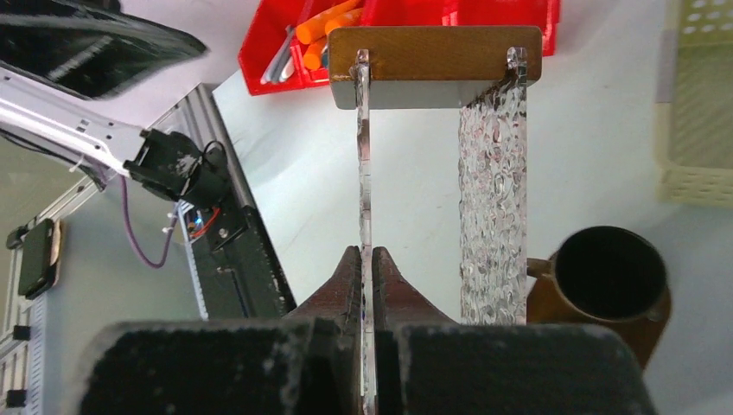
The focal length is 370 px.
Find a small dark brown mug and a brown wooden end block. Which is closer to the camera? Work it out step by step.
Small dark brown mug: at (605, 275), depth ≈ 29.1 cm
Brown wooden end block: at (436, 54), depth ≈ 12.9 cm
Compare the depths: 12.9 < 29.1
Closer: brown wooden end block
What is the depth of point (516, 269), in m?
0.133
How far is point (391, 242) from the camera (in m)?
0.458
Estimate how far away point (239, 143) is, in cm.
66.4
